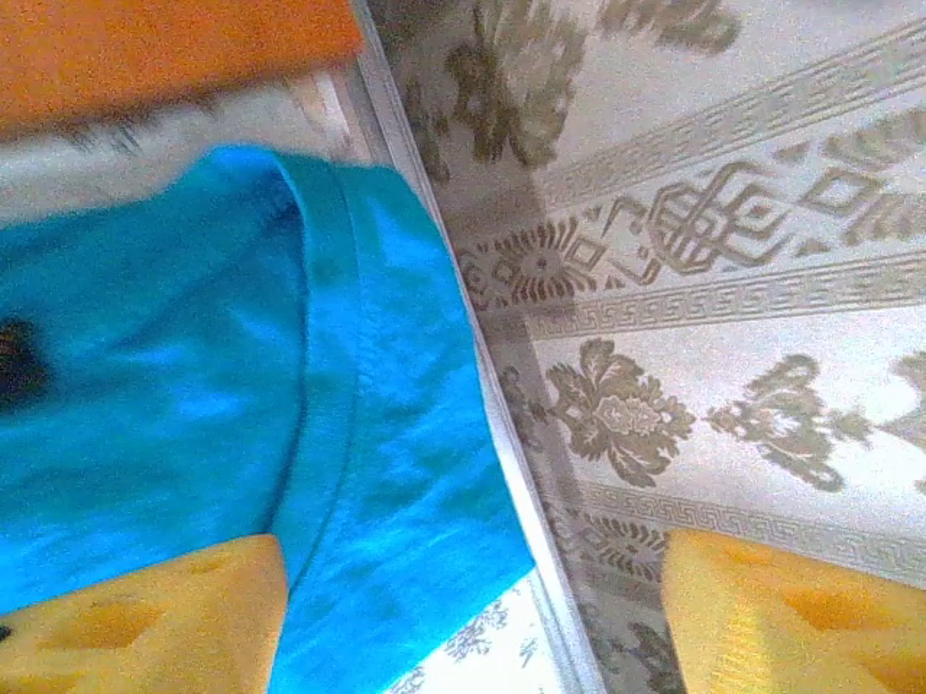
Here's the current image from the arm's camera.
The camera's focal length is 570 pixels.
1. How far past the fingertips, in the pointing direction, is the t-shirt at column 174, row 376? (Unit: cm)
Something like 4.8 centimeters.
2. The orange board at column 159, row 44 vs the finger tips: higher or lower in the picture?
The orange board at column 159, row 44 is higher in the picture.
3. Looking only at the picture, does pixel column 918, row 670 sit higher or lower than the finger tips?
In the picture, pixel column 918, row 670 appears lower than the finger tips.
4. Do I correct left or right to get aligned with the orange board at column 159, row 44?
Left, that's it.
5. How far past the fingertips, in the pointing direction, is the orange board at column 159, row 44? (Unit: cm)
About 9.9 centimeters along the axis.
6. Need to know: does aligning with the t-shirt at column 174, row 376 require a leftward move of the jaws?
yes
